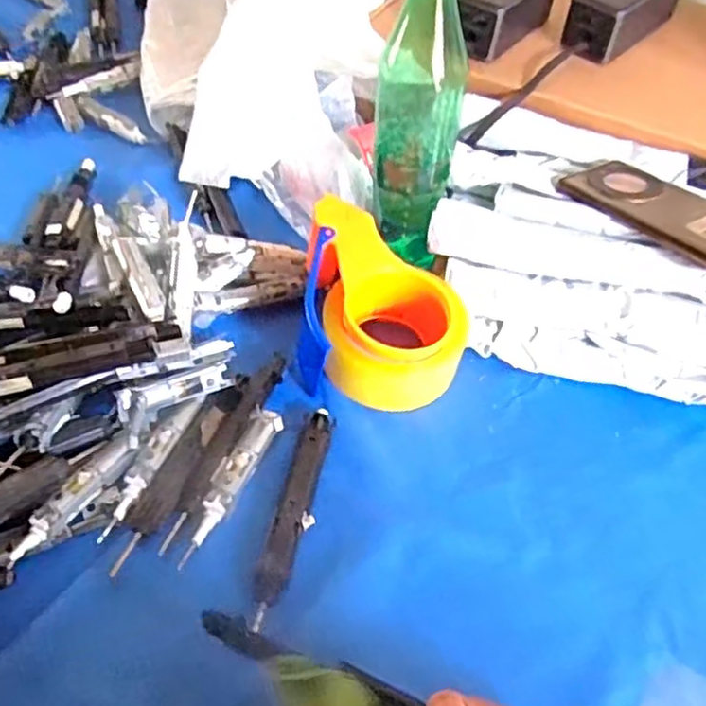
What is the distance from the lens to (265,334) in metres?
0.565

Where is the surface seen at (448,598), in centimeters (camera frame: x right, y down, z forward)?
(5.7, 14.7, 41.8)

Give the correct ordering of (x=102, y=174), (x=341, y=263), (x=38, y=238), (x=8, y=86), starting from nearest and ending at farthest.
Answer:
(x=341, y=263), (x=38, y=238), (x=102, y=174), (x=8, y=86)

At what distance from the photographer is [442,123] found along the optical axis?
0.531 m

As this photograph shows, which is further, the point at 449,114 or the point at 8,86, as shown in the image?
the point at 8,86

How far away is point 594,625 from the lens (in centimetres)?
41.5

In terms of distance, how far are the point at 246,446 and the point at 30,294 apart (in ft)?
0.676

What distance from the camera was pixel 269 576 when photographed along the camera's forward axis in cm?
40.9

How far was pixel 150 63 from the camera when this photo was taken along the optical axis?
0.769m

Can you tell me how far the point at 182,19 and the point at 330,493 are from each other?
23.68 inches

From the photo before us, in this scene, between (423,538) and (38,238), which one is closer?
(423,538)

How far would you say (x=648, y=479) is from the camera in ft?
1.602

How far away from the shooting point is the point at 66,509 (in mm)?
418

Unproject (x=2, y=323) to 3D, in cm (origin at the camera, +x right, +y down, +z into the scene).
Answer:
(-25.5, -2.1, 51.6)

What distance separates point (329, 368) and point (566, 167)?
26.8cm

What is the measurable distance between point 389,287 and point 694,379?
0.724ft

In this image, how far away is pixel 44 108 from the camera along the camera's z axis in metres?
0.747

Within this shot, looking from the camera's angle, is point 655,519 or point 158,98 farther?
point 158,98

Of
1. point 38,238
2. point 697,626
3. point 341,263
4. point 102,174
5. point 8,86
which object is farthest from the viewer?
point 8,86

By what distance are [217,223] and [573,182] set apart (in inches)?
11.66

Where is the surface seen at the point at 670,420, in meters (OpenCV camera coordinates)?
(0.226, 0.050, 0.517)

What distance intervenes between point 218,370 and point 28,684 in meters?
0.225

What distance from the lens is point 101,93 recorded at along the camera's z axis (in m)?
0.760
